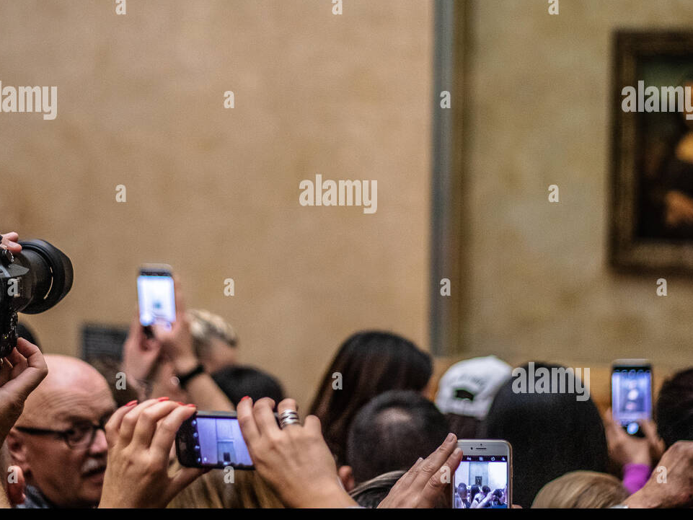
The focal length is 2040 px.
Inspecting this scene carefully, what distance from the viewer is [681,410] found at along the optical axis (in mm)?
5773

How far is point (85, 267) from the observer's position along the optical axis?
1531 centimetres

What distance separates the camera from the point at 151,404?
411 cm

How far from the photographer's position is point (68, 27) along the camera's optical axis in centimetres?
1515

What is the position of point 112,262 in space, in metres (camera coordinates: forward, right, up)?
(15.27, -1.75, -0.02)

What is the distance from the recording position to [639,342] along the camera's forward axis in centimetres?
1378

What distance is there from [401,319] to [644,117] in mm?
2184

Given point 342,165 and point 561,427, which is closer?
point 561,427

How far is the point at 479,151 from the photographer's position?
47.1 feet

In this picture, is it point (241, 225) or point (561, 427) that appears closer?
point (561, 427)

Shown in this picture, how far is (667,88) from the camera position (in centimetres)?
1355

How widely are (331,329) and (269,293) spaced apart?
62cm

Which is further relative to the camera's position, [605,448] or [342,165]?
[342,165]

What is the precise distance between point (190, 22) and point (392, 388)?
8.15 m

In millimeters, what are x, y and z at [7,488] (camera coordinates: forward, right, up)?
(4576, -761, -513)

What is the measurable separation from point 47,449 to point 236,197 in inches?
379

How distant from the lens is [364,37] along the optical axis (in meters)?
14.2

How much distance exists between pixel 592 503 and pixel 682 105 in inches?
351

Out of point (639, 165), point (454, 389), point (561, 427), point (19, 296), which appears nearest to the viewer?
point (19, 296)

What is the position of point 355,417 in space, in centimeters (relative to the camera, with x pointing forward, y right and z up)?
(594, 3, -46)

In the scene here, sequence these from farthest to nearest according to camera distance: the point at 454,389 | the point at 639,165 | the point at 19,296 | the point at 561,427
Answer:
the point at 639,165
the point at 454,389
the point at 561,427
the point at 19,296

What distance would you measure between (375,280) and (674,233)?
2.16 meters

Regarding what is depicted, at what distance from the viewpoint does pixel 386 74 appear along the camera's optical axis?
14.2 meters
